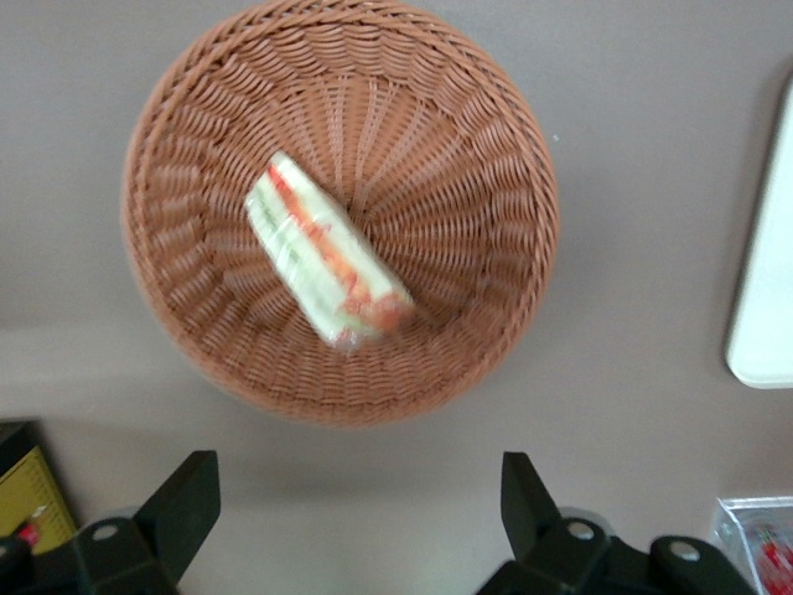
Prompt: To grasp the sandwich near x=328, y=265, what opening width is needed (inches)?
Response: 2.1 in

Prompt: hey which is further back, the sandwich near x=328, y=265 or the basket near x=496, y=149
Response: the basket

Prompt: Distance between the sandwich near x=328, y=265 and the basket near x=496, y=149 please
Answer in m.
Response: 0.144 m

